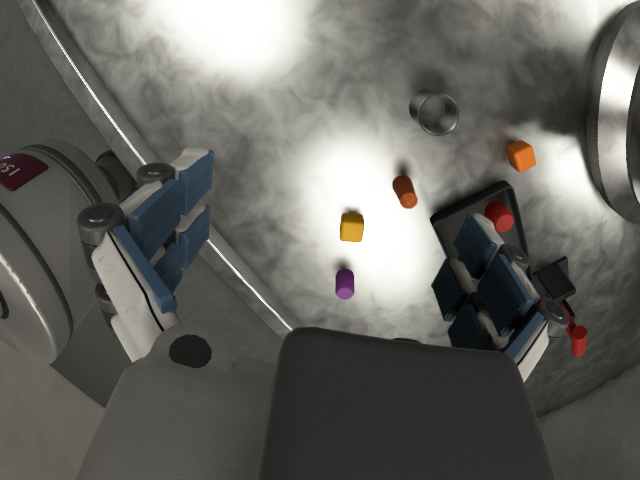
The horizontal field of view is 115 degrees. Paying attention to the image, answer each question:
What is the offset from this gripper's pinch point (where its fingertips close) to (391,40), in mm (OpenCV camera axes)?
(83, -243, 191)

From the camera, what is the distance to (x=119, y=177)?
0.635m

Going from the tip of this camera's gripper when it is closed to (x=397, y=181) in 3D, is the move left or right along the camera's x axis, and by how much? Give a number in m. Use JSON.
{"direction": "right", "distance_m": 0.101}

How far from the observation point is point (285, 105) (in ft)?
1.304

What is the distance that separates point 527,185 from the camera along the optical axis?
43.1 cm

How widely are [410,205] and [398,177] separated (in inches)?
2.27

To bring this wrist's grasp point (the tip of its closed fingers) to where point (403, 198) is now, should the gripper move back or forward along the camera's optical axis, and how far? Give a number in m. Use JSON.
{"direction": "forward", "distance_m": 0.251}

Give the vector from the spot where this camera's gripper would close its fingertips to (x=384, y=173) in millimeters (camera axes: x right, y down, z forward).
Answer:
(85, -87, 293)

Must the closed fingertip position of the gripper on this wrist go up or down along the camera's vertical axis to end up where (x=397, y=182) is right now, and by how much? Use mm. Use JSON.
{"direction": "up", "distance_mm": 72}

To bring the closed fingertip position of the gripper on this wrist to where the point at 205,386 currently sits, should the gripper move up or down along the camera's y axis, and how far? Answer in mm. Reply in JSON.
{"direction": "down", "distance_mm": 31}

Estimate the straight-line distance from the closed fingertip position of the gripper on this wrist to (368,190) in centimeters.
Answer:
32.2

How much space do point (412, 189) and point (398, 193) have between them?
2.0 cm

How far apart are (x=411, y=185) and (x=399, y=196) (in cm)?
2.9

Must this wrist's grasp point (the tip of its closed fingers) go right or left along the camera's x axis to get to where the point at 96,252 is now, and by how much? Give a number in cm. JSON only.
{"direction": "left", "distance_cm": 6.8}

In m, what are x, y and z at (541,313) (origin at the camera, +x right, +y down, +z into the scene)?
(0.073, 0.024, 0.086)

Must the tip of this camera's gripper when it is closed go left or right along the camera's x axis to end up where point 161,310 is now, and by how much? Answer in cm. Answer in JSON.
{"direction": "left", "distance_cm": 4.1}

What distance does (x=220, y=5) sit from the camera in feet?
1.056

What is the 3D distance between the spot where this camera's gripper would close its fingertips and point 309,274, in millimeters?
408

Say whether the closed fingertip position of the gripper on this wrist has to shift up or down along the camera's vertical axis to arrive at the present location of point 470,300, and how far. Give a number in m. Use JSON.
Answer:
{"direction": "down", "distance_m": 0.035}

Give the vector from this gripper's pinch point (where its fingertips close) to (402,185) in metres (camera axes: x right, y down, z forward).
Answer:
(0.104, -0.066, 0.268)
